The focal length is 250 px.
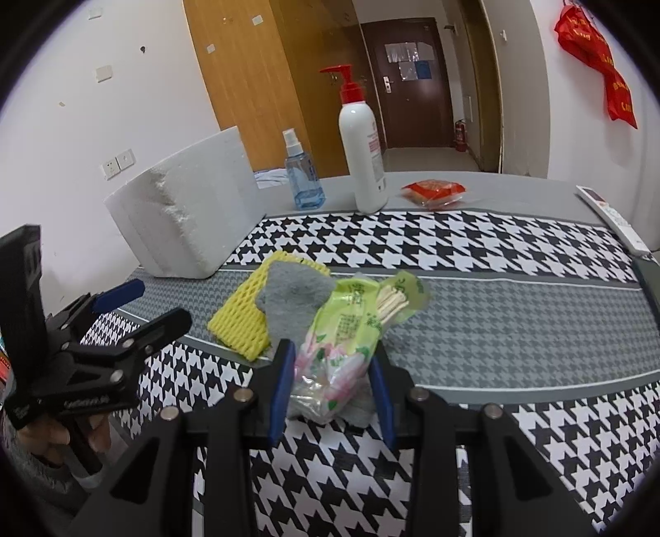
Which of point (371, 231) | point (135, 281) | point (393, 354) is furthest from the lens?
point (371, 231)

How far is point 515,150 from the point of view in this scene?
45.71 inches

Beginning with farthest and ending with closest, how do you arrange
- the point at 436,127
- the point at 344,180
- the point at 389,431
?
the point at 436,127
the point at 344,180
the point at 389,431

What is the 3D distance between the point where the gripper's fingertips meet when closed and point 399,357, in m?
0.061

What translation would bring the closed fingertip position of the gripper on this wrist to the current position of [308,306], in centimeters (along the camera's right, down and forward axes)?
(-1.7, -1.8, 5.9)

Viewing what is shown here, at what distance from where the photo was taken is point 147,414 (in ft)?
0.529

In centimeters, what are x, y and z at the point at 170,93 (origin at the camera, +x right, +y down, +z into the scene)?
(-88.5, -103.9, 89.6)

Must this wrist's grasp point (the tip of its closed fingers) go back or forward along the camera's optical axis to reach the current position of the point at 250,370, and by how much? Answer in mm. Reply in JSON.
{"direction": "forward", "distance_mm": 55}

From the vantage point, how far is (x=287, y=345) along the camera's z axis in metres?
0.109

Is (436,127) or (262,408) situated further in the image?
(436,127)

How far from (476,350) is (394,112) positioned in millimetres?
3779

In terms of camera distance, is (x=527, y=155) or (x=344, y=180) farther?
(x=527, y=155)

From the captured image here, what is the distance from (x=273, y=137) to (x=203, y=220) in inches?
50.73

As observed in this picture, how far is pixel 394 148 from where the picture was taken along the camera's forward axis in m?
3.267

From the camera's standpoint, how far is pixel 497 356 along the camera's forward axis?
142 millimetres

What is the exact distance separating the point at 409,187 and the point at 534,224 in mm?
181

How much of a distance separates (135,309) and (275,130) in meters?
1.326

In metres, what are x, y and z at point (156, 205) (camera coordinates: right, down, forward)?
(-0.198, -0.086, 0.230)

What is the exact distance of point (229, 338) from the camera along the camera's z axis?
0.194 metres

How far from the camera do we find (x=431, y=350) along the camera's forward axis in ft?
0.532

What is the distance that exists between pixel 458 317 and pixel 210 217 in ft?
0.967

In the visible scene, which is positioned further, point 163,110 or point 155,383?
point 163,110

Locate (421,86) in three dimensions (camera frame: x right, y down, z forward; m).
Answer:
(1.241, -2.656, 2.518)

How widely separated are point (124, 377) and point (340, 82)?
228.9cm

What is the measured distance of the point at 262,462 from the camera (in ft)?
0.413

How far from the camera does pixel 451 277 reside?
20.7cm

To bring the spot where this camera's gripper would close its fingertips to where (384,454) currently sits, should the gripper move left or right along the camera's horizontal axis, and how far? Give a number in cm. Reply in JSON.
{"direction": "right", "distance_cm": 3.0}
